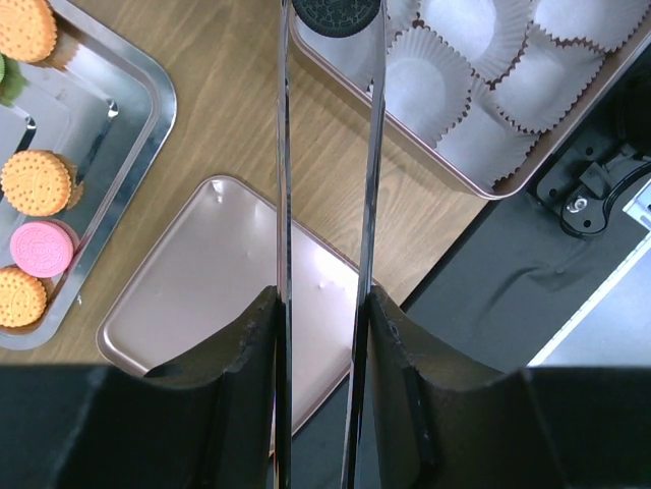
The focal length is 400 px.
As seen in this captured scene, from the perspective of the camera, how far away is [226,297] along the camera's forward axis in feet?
1.072

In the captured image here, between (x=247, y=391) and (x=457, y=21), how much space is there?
292 millimetres

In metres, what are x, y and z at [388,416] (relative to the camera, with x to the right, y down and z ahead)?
(0.014, 0.040, 0.094)

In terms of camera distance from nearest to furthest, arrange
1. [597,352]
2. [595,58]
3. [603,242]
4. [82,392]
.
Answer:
[82,392], [595,58], [603,242], [597,352]

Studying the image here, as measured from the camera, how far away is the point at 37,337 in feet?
1.044

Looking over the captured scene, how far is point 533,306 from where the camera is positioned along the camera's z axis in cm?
33.6

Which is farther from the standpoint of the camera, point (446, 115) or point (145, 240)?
point (145, 240)

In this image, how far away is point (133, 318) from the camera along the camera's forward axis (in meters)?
0.328

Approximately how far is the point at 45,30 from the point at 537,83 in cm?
34.2

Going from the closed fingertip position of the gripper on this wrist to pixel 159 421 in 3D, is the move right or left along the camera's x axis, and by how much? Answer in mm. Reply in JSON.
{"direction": "left", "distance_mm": 19}

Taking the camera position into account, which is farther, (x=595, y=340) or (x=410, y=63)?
(x=595, y=340)

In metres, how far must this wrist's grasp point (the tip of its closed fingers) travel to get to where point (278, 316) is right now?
0.027

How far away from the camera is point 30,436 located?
0.031m

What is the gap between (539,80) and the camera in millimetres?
289

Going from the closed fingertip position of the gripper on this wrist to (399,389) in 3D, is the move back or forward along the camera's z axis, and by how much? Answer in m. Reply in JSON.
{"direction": "back", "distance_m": 0.070}

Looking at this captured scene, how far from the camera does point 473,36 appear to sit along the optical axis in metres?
0.282

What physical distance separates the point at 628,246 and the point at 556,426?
0.376 metres

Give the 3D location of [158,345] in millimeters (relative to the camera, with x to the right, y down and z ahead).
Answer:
(-145, 83, 334)

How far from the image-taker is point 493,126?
0.297 m

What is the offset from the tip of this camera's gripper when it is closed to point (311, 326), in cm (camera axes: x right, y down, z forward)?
(-1.3, 4.9, 18.6)

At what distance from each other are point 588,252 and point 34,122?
44.5 cm

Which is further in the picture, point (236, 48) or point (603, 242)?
point (603, 242)

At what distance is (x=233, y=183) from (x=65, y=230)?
13.8 centimetres

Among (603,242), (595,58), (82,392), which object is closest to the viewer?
(82,392)

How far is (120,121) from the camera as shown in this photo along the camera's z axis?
292mm

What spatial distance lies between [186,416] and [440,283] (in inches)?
11.83

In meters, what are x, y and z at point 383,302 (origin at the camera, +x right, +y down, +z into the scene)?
(0.017, 0.017, 0.126)
